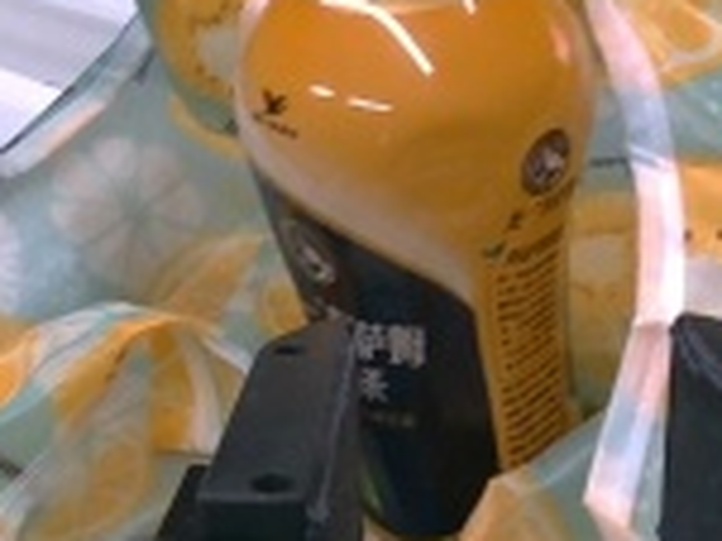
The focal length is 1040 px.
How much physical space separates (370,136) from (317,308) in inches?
1.69

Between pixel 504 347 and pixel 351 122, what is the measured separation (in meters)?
0.051

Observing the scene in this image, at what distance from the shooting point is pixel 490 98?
0.508 ft

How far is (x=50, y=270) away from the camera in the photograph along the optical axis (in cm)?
23.1

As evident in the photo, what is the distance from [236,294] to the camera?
25.1 cm

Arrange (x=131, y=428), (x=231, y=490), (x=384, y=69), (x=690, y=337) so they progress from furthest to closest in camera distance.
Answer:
1. (x=131, y=428)
2. (x=384, y=69)
3. (x=690, y=337)
4. (x=231, y=490)

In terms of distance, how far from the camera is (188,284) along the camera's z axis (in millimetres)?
250

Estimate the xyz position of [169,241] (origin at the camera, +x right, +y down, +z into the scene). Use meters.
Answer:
(-0.044, -0.007, 0.248)

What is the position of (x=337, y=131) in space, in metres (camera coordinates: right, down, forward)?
(-0.003, -0.021, 0.158)

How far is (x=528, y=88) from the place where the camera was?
0.516 feet

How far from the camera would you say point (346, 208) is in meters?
0.164

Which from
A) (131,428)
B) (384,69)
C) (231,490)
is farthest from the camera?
(131,428)

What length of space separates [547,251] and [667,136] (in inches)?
1.06

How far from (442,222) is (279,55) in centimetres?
3.6

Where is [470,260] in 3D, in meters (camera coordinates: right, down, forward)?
(0.018, -0.001, 0.168)

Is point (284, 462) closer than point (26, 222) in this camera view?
Yes

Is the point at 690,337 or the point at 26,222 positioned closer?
the point at 690,337

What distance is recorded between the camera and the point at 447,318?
0.175 metres

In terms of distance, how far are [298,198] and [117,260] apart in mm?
86

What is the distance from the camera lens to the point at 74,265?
23.5 centimetres

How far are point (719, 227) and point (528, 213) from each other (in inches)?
1.24

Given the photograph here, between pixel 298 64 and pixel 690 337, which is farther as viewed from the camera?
pixel 298 64

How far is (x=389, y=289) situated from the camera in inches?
6.82
